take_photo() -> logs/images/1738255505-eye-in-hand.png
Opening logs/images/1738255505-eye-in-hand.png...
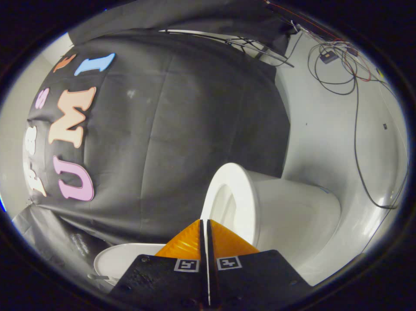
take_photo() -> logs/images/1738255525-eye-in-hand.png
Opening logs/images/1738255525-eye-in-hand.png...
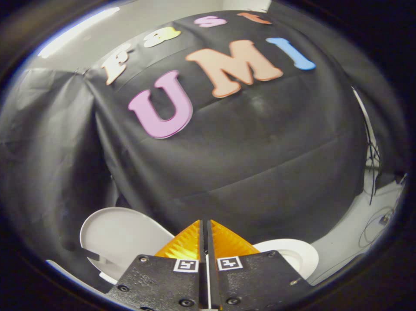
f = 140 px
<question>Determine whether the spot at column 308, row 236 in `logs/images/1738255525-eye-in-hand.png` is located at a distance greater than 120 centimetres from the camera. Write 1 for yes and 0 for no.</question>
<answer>0</answer>
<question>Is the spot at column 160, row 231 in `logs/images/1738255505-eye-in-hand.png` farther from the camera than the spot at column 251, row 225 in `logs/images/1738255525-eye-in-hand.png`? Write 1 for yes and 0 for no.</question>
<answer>1</answer>
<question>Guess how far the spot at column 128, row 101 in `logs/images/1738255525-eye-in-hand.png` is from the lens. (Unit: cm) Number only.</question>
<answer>58.2</answer>
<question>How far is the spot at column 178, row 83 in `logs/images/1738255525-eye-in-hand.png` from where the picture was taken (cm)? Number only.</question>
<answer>53.1</answer>
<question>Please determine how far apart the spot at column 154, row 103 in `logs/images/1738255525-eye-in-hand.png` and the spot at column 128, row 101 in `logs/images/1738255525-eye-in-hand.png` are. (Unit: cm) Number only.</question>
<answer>17.2</answer>
